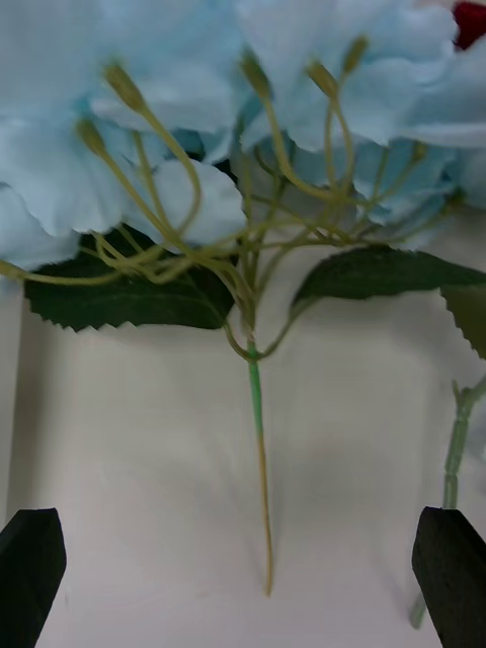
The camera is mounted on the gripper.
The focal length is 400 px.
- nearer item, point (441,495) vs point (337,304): point (337,304)
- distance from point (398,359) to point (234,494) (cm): 10.5
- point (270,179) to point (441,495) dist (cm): 18.1
